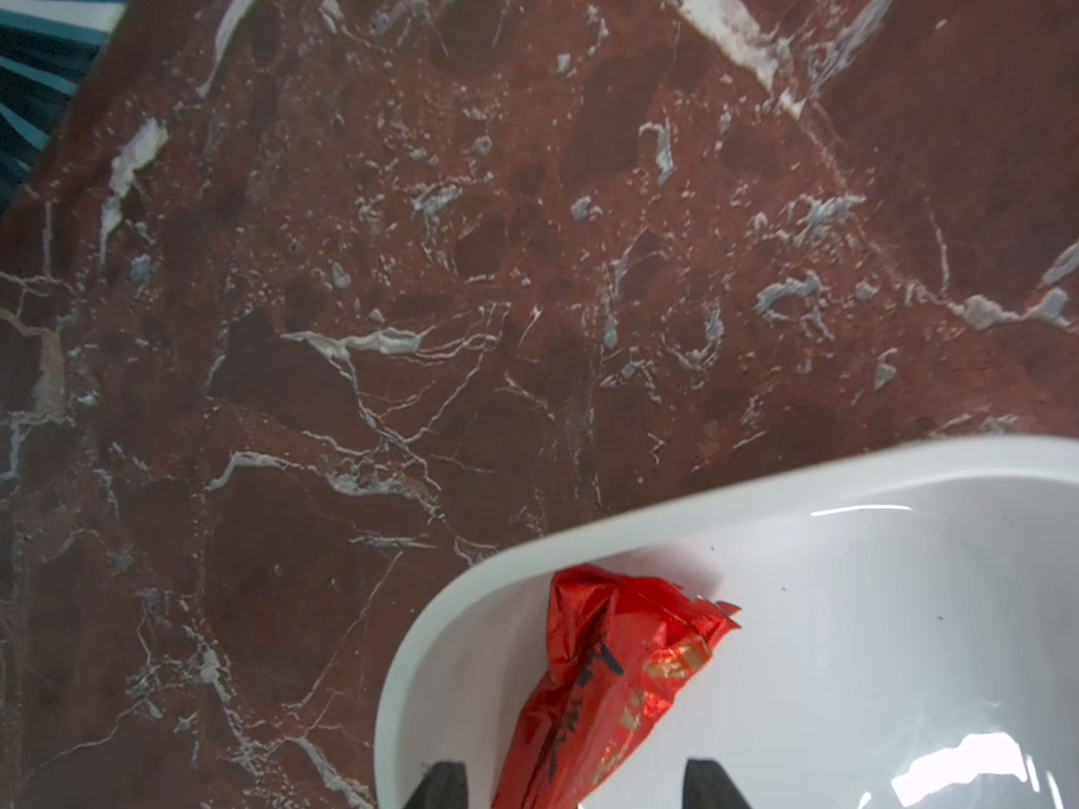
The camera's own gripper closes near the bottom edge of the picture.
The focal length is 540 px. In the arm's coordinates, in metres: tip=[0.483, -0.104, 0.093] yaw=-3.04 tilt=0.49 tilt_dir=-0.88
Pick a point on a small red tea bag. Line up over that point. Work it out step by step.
Small red tea bag: pixel (634, 635)
Going straight down, the gripper lands at: (609, 702)
Error right in the image: about 0.004 m
Error up in the image: about 0.013 m
Image right, in the arm's axes = (cos(yaw), sin(yaw)) = (cos(-3.04), sin(-3.04)) = (-0.995, -0.101)
Image up, in the arm's axes = (-sin(yaw), cos(yaw)) = (0.101, -0.995)
Move = error right * image right + error up * image up = 0.004 * (-0.995, -0.101) + 0.013 * (0.101, -0.995) = (-0.003, -0.013) m
Target = tip + move = (0.483, -0.104) + (-0.003, -0.013) = (0.480, -0.117) m
Distance to move = sqrt((-0.003)^2 + (-0.013)^2) = 0.013 m
Lined up already (within 0.02 m)? 0.013 < 0.02, so yes
